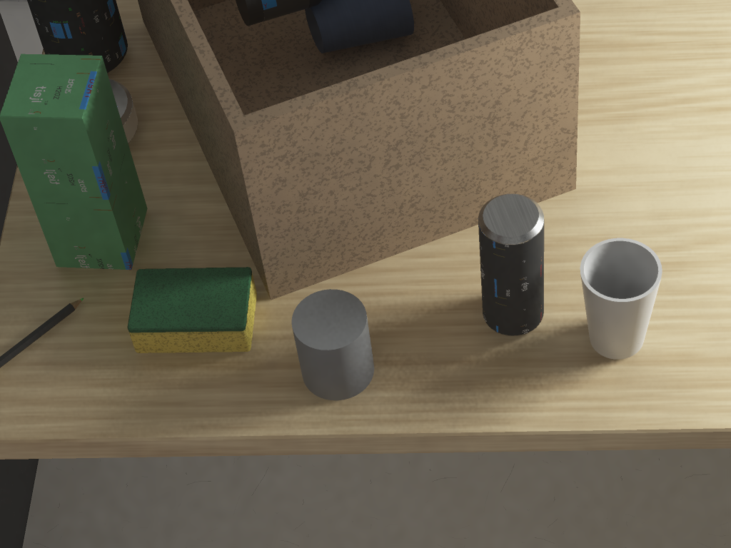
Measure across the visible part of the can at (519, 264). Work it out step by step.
Actual size: about 5.1 cm
Endpoints: (480, 264), (543, 264)
Apparent size = 543 - 480 = 63 px
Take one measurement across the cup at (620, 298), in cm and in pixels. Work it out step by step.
Actual size: about 6.0 cm
Endpoints: (582, 288), (653, 307)
Apparent size = sqrt((653 - 582)^2 + (307 - 288)^2) = 73 px
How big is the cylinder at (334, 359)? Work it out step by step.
Actual size: about 9.5 cm
Endpoints: (325, 289), (340, 399)
Apparent size = sqrt((340 - 325)^2 + (399 - 289)^2) = 111 px
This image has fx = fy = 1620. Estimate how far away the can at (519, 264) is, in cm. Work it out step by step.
Distance = focal length * actual size / apparent size = 1620 * 5.1 / 63 = 131.1 cm
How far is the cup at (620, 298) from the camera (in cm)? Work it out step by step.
Distance = focal length * actual size / apparent size = 1620 * 6.0 / 73 = 133.2 cm
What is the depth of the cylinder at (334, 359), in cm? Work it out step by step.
Distance = focal length * actual size / apparent size = 1620 * 9.5 / 111 = 138.6 cm
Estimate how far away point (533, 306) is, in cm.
136.4
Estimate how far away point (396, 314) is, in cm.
141.8
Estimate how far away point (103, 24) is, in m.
1.585
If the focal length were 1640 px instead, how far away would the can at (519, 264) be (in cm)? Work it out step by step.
Distance = focal length * actual size / apparent size = 1640 * 5.1 / 63 = 132.8 cm
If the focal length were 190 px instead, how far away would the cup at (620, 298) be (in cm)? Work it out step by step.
Distance = focal length * actual size / apparent size = 190 * 6.0 / 73 = 15.6 cm
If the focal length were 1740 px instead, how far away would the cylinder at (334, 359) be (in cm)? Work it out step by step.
Distance = focal length * actual size / apparent size = 1740 * 9.5 / 111 = 148.9 cm
